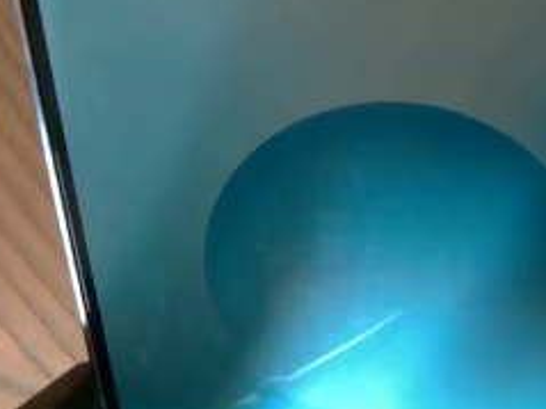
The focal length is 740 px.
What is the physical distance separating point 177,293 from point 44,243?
0.500 feet

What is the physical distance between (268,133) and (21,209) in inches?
6.13

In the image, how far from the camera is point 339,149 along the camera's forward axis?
7.6cm

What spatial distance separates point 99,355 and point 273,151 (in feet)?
0.12

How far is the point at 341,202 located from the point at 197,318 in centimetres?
2.3

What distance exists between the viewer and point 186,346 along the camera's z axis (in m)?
0.09

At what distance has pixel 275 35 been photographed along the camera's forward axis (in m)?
0.07

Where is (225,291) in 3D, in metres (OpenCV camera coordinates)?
(-0.005, 0.010, 0.086)

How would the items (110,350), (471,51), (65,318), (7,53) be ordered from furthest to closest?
(65,318)
(7,53)
(110,350)
(471,51)

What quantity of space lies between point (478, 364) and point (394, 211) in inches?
0.87

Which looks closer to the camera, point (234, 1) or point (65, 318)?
point (234, 1)

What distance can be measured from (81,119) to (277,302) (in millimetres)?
29

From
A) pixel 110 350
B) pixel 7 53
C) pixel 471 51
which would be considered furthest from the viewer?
pixel 7 53

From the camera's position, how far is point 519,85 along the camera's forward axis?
7.0 cm

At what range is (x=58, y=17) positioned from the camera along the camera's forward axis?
0.07 metres

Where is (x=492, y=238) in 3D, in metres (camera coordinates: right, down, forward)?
(0.023, 0.004, 0.077)

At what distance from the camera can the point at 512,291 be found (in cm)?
8.0

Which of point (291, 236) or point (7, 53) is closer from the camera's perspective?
point (291, 236)

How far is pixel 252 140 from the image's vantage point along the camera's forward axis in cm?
7.7

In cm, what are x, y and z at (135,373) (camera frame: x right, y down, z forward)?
(-1.6, 2.0, 9.4)

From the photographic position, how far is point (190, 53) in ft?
0.24

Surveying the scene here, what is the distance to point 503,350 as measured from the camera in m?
0.08

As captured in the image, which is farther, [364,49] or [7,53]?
[7,53]
